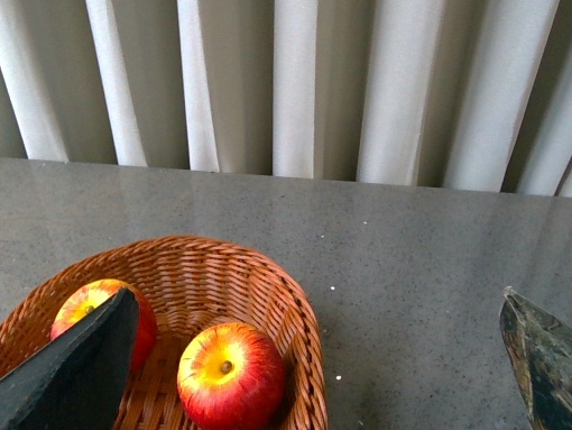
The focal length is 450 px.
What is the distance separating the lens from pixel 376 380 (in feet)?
1.22

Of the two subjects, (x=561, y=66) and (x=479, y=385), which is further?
(x=561, y=66)

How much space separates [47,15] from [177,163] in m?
0.27

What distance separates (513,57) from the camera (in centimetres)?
54.7

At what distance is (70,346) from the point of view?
77 mm

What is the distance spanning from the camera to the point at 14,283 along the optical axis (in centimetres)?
46.4

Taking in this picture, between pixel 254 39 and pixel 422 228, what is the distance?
13.08 inches

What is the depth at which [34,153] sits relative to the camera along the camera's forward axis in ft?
2.32

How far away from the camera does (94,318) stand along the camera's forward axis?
0.09m

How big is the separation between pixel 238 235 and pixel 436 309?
24.0 cm

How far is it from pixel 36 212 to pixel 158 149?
200 mm

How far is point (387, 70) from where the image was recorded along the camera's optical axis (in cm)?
57.6

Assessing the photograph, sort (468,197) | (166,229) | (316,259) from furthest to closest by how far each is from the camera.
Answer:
(468,197), (166,229), (316,259)

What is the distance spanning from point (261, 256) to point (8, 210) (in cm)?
40.5

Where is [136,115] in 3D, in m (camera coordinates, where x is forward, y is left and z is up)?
(0.639, 0.217, 0.144)

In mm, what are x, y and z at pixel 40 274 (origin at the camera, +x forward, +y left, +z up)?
(477, 266, -65)

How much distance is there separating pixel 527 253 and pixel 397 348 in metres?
0.24

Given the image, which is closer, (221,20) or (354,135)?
(221,20)

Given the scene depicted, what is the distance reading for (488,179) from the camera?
2.117 ft

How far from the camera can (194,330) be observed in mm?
389

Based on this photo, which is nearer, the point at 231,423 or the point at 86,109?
the point at 231,423

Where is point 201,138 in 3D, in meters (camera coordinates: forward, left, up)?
(0.652, 0.124, 0.112)

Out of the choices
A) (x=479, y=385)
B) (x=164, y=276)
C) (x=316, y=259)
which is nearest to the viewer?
(x=479, y=385)
